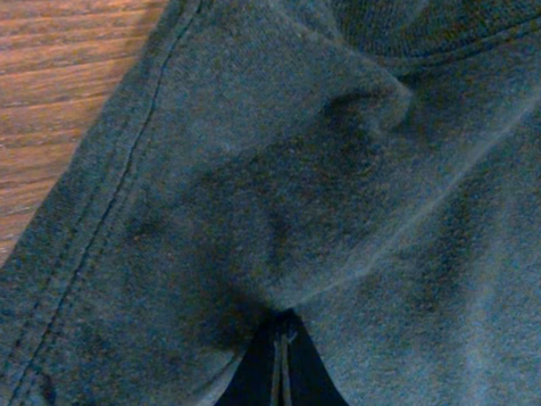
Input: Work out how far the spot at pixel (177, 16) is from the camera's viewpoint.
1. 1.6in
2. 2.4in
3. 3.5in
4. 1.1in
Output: 3.
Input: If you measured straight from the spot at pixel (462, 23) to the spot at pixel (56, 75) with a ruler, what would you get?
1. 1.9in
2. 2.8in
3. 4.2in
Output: 3.
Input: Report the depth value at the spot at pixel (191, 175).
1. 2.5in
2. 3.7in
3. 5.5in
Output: 2.
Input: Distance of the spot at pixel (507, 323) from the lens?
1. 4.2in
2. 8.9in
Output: 1.
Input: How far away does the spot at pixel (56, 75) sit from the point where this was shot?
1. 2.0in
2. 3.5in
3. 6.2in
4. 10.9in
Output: 2.
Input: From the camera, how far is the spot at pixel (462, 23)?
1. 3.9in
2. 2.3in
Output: 1.
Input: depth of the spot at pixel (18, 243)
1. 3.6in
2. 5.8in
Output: 1.
